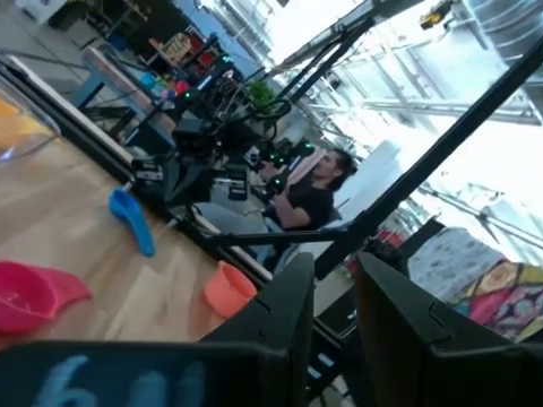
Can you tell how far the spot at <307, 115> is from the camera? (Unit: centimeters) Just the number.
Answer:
501.0
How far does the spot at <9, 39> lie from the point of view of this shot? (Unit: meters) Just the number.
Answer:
3.517
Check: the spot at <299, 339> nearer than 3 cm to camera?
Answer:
Nope
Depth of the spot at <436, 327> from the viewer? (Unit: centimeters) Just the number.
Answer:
6.1
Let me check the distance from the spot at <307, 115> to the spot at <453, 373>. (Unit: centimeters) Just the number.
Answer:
513.3
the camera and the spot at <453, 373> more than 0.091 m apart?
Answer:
Nope
